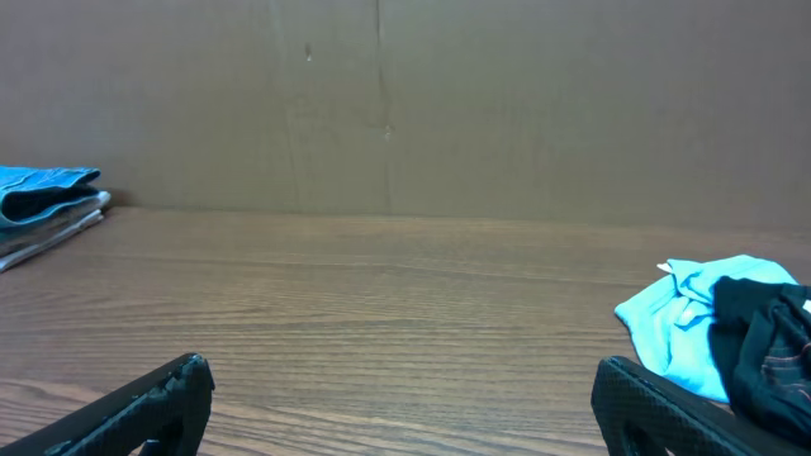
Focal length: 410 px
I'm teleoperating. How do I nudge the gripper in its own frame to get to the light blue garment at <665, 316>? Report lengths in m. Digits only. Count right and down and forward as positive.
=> (+0.254, +0.172, +0.254)
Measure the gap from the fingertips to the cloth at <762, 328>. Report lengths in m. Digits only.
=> 0.388
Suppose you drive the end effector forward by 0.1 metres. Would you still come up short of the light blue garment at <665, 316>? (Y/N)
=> Y
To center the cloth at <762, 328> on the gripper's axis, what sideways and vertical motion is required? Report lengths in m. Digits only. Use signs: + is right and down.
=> (+0.297, +0.146)
